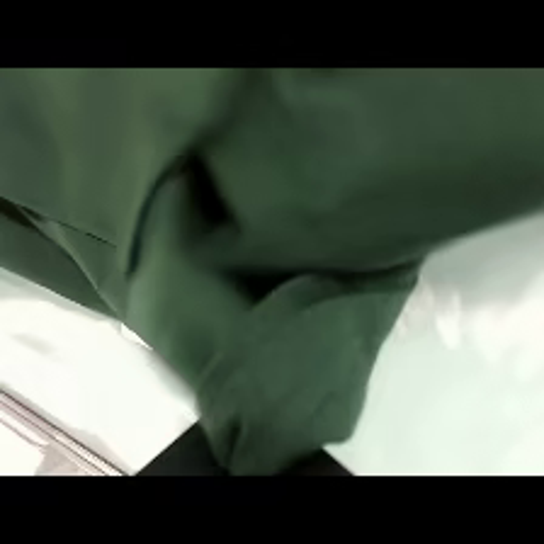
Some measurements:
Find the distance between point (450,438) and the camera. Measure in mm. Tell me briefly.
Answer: About 243 mm.
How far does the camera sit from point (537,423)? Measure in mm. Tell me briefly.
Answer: Point (537,423) sits about 219 mm away.
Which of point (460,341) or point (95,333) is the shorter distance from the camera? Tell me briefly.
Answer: That would be point (460,341).
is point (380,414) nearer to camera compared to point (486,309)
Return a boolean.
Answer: false
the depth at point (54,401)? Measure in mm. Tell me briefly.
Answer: It's roughly 427 mm from the lens.
